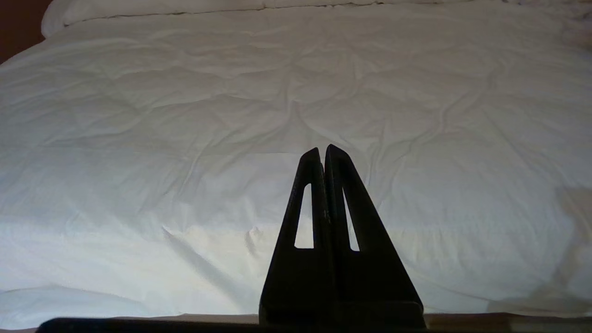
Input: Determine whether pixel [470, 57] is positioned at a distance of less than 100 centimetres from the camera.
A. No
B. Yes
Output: B. Yes
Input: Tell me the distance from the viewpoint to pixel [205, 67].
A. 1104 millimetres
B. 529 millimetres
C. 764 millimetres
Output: C. 764 millimetres
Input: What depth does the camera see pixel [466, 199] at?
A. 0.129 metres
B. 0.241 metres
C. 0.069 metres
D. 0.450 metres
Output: D. 0.450 metres
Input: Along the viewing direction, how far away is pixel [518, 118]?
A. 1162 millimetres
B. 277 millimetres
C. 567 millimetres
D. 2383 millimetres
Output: C. 567 millimetres
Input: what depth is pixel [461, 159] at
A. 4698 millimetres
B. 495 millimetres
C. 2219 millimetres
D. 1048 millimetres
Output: B. 495 millimetres
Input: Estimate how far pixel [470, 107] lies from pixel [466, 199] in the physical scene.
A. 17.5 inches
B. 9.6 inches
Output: B. 9.6 inches
